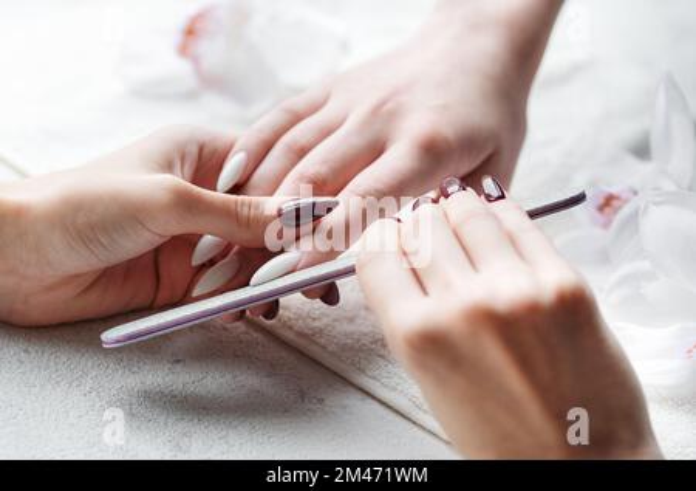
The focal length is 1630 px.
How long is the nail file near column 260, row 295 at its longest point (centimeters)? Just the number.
17.0
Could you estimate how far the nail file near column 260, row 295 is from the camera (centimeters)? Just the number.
55.0
